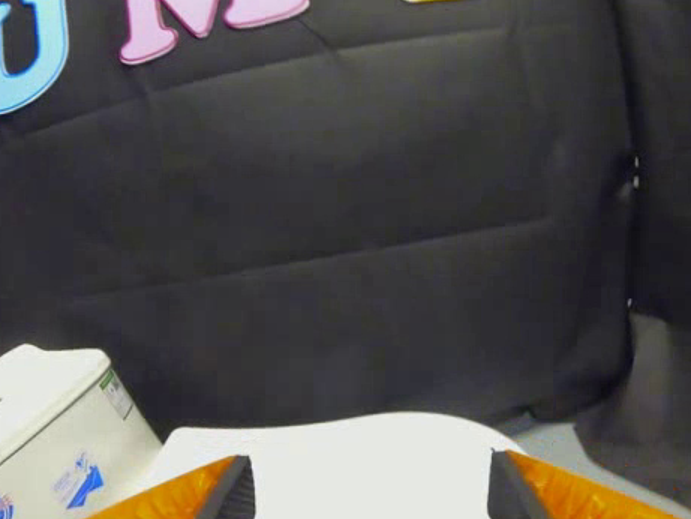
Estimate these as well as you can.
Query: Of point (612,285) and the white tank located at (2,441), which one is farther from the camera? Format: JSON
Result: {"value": "point (612,285)"}
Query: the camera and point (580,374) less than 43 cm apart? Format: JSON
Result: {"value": false}
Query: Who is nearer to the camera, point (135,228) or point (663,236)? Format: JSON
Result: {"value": "point (663,236)"}
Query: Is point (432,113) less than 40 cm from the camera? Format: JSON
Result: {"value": false}
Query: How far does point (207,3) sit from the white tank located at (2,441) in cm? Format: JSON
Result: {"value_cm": 86.3}
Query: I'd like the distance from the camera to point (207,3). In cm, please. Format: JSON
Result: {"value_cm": 76.1}
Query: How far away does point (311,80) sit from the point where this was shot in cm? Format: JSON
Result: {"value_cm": 80.1}
